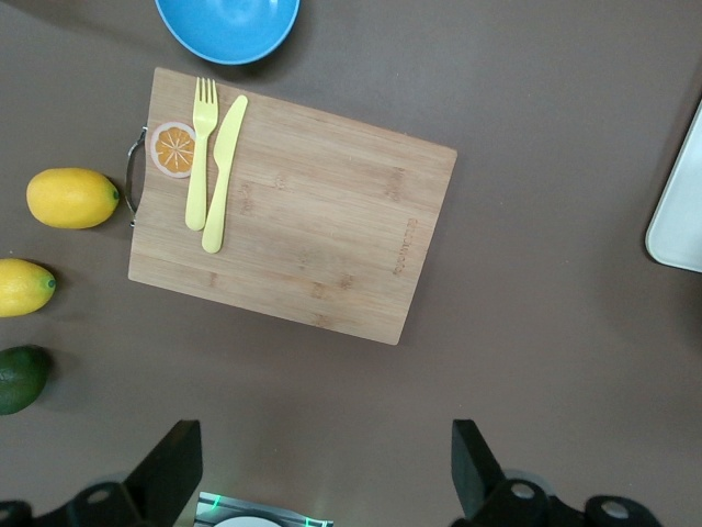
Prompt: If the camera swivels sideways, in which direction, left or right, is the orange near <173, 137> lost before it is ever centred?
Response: right

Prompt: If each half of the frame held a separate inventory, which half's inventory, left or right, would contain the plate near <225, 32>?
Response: left

